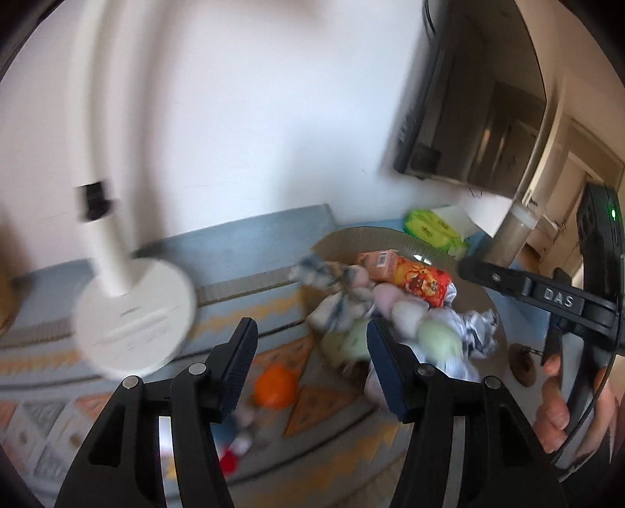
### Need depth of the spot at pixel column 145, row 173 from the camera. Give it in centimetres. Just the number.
22.1

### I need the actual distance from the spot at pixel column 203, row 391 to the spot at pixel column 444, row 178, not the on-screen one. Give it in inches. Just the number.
17.5

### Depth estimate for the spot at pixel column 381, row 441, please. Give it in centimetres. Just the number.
17.6

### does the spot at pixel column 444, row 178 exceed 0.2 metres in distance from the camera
yep

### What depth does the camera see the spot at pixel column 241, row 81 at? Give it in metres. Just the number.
0.211

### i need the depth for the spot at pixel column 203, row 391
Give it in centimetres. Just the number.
6.3

